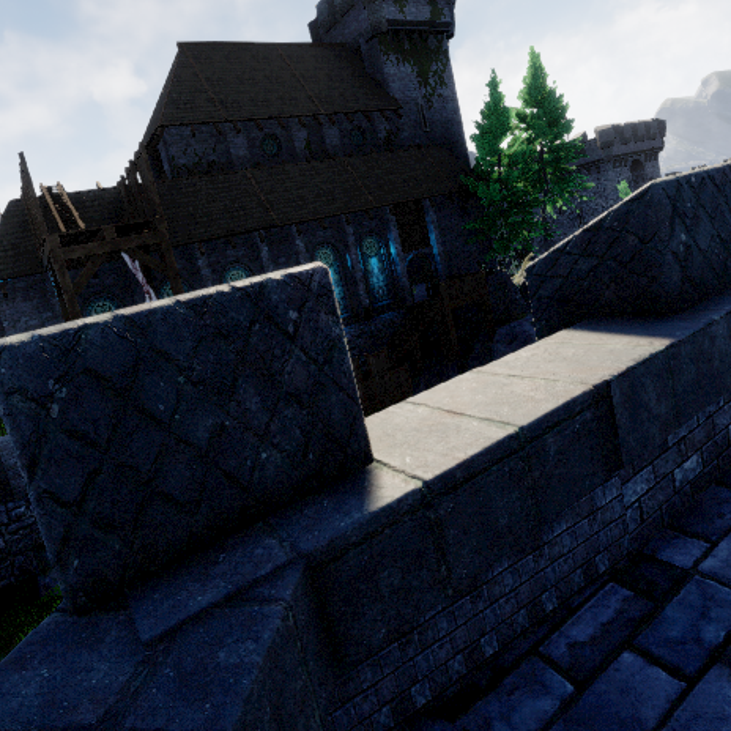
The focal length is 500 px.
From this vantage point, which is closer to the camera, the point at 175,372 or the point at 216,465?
the point at 175,372

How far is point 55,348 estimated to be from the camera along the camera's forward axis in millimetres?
1672

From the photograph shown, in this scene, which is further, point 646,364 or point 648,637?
point 646,364

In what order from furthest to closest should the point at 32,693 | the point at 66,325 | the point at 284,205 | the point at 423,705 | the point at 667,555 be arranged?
the point at 284,205 → the point at 667,555 → the point at 423,705 → the point at 66,325 → the point at 32,693

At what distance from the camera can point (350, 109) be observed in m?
28.9

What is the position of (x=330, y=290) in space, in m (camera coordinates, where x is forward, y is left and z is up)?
(2.26, 0.17, 0.35)

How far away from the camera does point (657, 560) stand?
3014mm

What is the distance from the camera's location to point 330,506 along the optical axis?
215 cm

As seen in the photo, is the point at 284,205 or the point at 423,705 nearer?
the point at 423,705

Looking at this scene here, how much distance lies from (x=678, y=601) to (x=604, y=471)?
0.66 metres

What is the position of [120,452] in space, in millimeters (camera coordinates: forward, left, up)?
(1822, 897, -312)

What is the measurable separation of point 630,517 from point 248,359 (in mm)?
2389

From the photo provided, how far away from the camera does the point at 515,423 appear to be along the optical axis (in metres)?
2.57

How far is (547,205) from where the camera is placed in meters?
33.1

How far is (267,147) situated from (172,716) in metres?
29.1

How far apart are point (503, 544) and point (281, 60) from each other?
1309 inches

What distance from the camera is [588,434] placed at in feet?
9.22

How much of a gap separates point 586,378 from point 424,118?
3408 cm

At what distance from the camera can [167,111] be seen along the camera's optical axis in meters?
23.5

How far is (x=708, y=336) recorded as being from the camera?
11.4ft

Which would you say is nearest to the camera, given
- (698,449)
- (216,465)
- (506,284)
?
(216,465)

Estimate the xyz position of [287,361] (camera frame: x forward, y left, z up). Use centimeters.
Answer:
(217, 34, 3)

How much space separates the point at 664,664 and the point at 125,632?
228 cm
